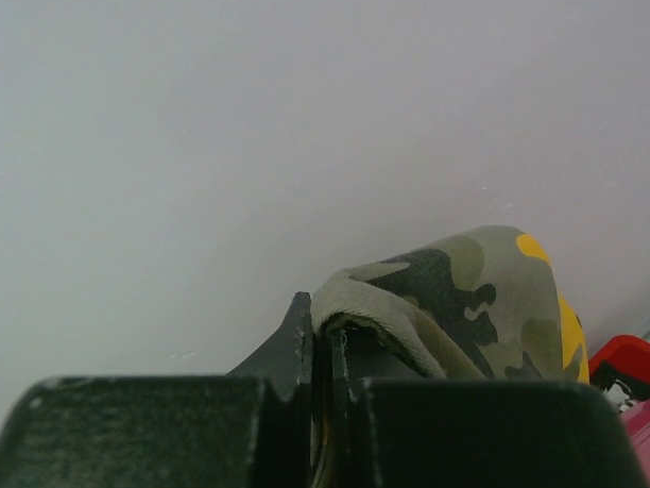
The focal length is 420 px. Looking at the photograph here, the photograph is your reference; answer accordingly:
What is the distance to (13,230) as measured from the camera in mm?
248

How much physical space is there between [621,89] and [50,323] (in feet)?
1.821

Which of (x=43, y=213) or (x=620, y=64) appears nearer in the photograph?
(x=43, y=213)

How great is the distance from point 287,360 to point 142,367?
273 millimetres

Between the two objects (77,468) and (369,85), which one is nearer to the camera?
(77,468)

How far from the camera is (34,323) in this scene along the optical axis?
0.887 feet

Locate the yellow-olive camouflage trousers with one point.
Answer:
[472,293]

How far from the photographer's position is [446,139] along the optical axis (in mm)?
355

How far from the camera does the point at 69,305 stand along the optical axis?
27.6 cm

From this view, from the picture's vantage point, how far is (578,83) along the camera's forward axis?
39.8 centimetres

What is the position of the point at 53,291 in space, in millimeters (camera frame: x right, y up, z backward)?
(-175, -31, -269)

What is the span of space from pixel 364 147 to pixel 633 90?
32.8 centimetres

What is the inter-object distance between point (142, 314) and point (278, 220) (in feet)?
0.387

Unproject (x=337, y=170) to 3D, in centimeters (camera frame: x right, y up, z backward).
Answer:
(0.9, 5.7, -32.2)

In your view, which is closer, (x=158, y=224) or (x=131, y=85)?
(x=131, y=85)

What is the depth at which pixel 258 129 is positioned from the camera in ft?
0.940

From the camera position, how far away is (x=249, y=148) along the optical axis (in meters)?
0.288

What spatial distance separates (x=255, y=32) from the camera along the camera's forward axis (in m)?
0.264
